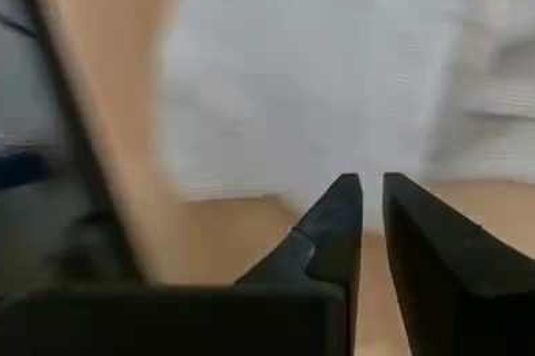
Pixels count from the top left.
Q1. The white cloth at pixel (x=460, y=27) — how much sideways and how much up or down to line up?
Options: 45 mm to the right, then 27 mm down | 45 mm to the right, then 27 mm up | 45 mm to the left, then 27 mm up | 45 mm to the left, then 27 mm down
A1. 45 mm to the right, then 27 mm up

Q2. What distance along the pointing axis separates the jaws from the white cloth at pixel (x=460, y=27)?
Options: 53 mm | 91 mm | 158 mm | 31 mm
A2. 91 mm

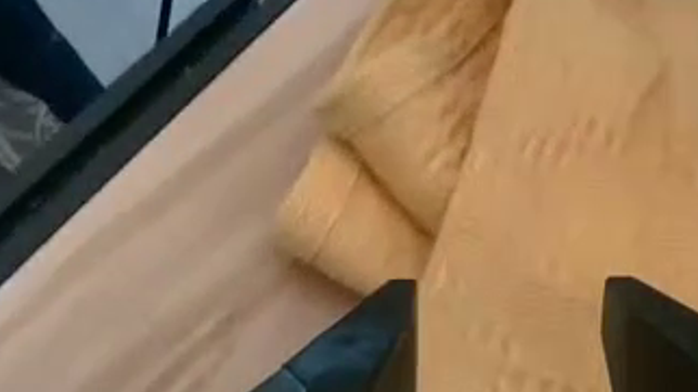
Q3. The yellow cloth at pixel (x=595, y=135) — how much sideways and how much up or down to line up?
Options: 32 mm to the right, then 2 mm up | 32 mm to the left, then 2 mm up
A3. 32 mm to the right, then 2 mm up

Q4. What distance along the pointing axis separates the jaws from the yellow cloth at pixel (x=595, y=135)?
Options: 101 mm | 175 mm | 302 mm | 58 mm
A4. 101 mm

